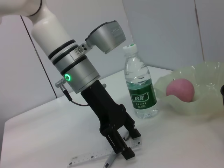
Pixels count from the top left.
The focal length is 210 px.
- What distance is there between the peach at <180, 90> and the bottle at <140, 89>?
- About 97 millimetres, straight-line.
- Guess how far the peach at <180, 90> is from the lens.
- It's about 500 millimetres away.
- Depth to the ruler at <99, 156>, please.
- 429 millimetres, roughly.
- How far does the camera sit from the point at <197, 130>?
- I'd estimate 423 millimetres.
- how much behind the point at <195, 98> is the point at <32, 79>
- 294 millimetres more distance.
